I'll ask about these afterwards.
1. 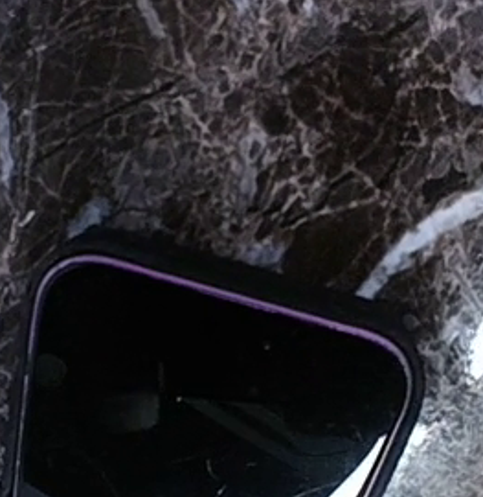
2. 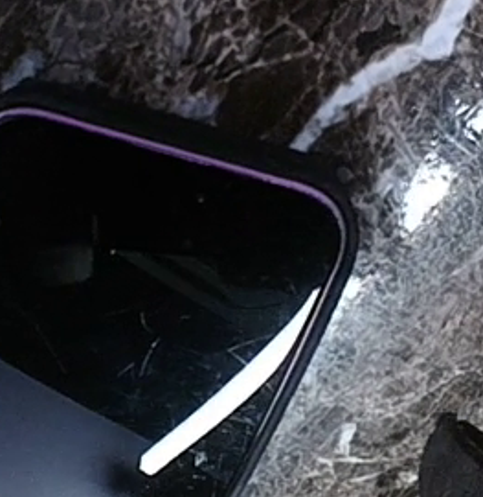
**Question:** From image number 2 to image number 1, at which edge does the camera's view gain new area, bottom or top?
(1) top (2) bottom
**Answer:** (1) top

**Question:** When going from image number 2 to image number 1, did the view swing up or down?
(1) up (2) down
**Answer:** (1) up

